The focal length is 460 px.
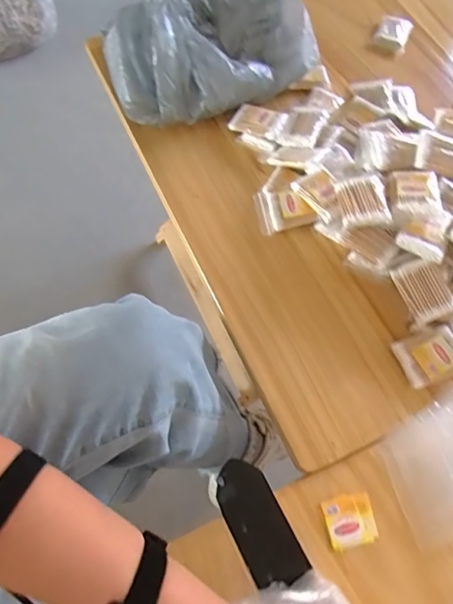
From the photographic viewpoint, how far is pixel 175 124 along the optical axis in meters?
0.68

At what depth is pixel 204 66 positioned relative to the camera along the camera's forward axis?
65.7cm

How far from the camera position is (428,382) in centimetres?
58.3

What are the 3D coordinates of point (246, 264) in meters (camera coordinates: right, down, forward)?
(0.023, -0.055, 0.635)

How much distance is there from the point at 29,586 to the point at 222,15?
760 millimetres

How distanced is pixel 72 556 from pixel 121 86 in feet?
1.97

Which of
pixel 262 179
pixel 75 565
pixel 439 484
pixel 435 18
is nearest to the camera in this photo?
pixel 75 565

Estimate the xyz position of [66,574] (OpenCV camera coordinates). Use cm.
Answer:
(-10.5, 17.4, 29.7)

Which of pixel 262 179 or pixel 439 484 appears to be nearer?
pixel 439 484

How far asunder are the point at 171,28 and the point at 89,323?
449 mm

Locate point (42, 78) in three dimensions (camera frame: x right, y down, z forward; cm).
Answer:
(-56.0, -67.7, 129.8)

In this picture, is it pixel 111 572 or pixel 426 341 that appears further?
pixel 426 341

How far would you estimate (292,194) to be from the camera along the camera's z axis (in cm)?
65.0

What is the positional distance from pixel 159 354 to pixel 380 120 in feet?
1.77

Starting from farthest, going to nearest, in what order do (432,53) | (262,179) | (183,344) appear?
(432,53)
(262,179)
(183,344)

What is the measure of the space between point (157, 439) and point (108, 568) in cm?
15.1

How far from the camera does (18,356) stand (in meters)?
0.41

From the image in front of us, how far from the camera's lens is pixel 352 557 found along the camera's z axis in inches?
20.08

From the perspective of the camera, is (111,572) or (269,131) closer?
(111,572)

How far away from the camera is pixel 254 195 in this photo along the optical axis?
2.176 feet

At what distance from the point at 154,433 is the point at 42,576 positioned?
164 mm

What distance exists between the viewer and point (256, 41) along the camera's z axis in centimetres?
71.1

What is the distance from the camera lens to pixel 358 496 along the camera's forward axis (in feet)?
1.76
